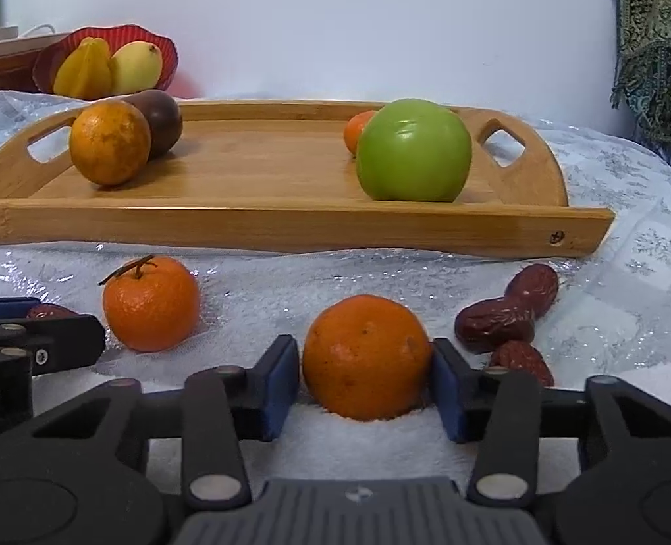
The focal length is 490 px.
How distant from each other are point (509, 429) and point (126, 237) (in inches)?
8.12

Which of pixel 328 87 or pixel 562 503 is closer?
pixel 562 503

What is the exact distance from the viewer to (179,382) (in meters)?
0.165

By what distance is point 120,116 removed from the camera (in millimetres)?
267

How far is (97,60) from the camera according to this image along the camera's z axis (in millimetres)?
523

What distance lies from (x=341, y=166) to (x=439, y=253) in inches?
4.85

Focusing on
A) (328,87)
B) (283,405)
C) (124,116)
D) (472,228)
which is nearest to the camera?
(283,405)

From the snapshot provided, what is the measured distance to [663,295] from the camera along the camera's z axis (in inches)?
8.16

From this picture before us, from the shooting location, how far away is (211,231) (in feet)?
0.738

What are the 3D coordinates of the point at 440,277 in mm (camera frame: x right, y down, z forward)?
(48, 3, 220)

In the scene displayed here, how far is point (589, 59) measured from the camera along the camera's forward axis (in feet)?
2.251

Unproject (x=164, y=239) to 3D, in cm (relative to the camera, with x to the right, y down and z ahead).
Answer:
(-8.3, -1.5, 22.8)

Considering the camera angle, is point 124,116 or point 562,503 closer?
point 562,503

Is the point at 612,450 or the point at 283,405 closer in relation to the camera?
the point at 612,450

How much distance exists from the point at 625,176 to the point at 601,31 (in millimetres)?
462

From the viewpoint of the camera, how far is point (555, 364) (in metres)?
0.171

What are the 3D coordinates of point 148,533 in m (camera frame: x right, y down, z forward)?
(-0.022, 0.031, 0.049)

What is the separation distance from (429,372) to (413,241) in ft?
0.345

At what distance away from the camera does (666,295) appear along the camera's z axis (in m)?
0.207

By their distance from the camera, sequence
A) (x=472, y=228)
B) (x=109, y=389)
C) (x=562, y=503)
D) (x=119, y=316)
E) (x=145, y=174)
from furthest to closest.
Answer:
(x=145, y=174)
(x=472, y=228)
(x=119, y=316)
(x=109, y=389)
(x=562, y=503)

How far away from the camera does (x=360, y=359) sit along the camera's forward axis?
4.85 inches

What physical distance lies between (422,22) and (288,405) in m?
0.724

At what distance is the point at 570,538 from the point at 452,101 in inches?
30.77
